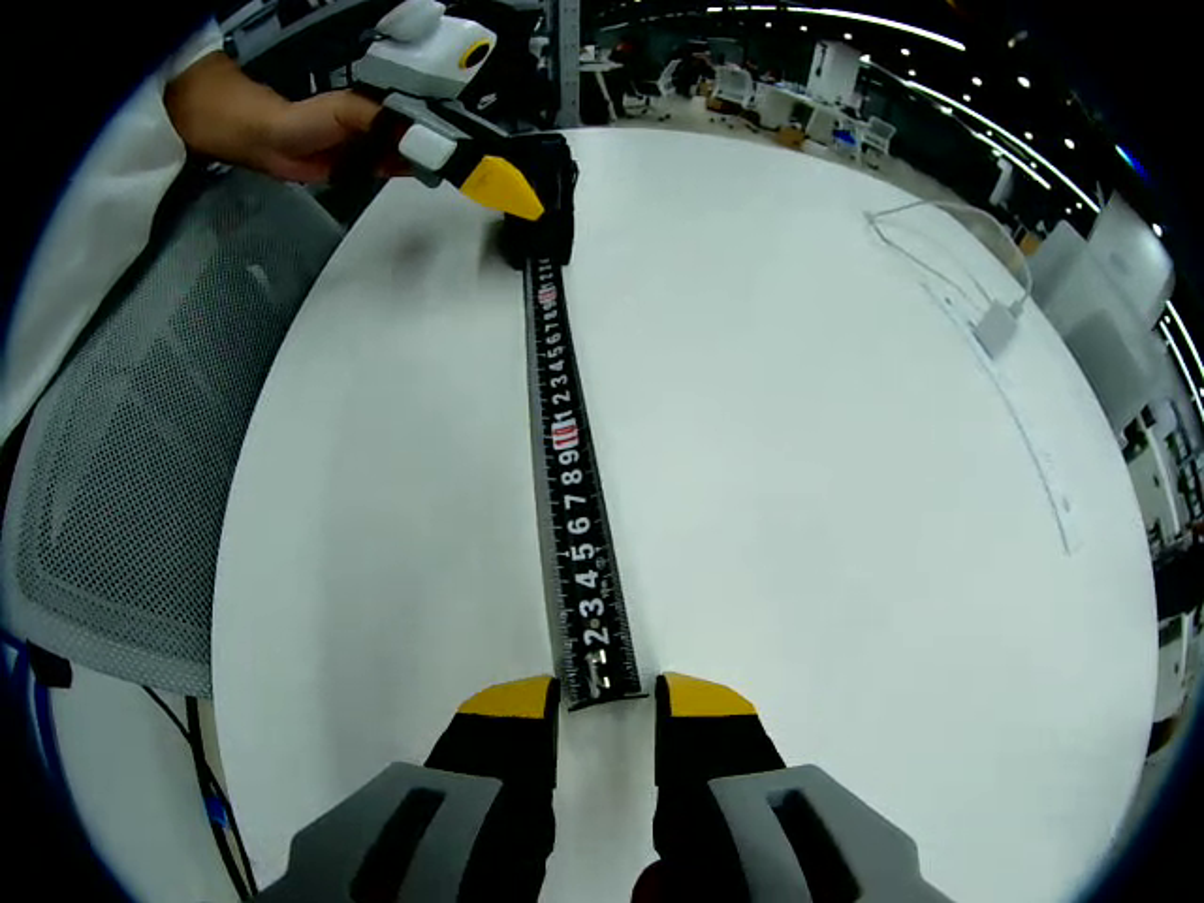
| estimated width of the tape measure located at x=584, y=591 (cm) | 2.4 |
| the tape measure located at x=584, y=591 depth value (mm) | 131 |
